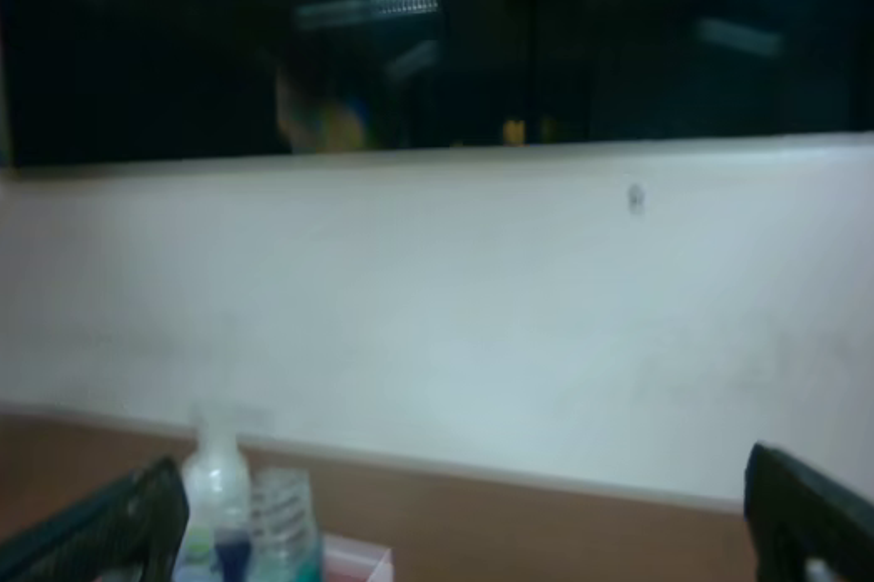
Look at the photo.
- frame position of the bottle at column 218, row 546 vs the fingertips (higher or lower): lower
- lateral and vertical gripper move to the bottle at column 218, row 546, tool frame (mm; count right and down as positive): [-147, 224]
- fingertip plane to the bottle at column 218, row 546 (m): 0.17
